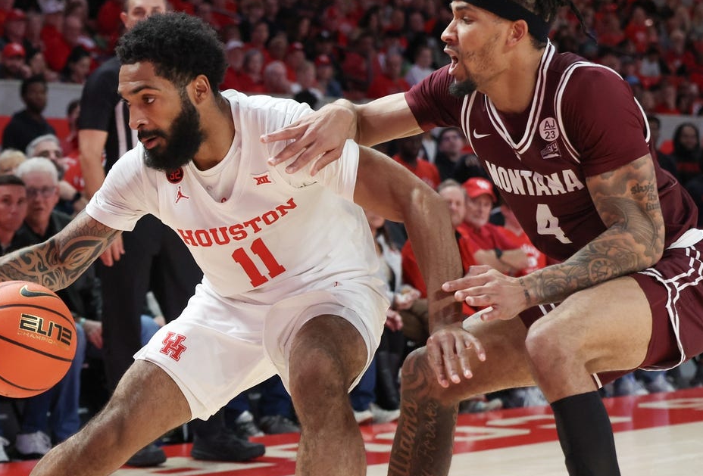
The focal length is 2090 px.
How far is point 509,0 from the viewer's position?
6709mm

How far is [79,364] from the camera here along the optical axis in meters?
12.1

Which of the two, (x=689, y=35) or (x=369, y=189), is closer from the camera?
(x=369, y=189)

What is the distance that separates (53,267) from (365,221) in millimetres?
1169

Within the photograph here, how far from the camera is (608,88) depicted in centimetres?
649

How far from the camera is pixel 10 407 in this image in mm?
12188

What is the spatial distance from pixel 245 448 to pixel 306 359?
476 cm

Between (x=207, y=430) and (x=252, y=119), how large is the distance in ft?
13.8

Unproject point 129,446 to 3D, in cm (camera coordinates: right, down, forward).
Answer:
(-70, 66, 660)

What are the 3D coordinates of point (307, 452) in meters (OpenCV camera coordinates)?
(-0.13, 0.63, 6.15)

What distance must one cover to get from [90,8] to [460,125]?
16277mm

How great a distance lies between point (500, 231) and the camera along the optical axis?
15729 millimetres

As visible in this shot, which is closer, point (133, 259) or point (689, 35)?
point (133, 259)

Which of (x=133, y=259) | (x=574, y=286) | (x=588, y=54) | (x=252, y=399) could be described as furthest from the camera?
(x=588, y=54)

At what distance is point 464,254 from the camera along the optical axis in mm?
14833

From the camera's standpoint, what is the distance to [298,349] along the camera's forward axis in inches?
256

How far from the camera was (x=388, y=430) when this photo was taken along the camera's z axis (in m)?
13.5

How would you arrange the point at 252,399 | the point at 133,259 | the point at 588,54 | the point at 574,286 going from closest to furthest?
1. the point at 574,286
2. the point at 133,259
3. the point at 252,399
4. the point at 588,54

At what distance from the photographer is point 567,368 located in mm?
5952

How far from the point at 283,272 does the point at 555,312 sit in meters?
1.29

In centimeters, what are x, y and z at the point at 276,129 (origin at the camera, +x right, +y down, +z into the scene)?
(-25, -36, 697)

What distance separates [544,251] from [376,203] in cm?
99

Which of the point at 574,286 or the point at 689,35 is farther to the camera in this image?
the point at 689,35
